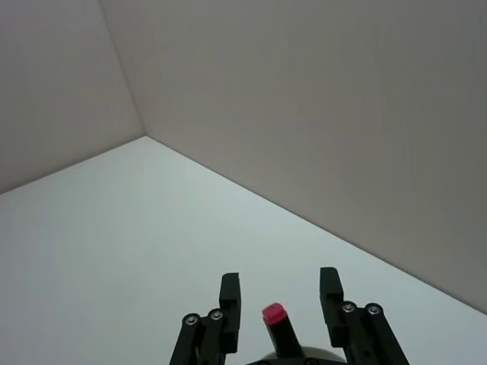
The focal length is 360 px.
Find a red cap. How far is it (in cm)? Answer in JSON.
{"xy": [274, 312], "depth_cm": 22.0}
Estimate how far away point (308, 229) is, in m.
0.499
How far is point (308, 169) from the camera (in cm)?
47.8
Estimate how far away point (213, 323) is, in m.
0.148
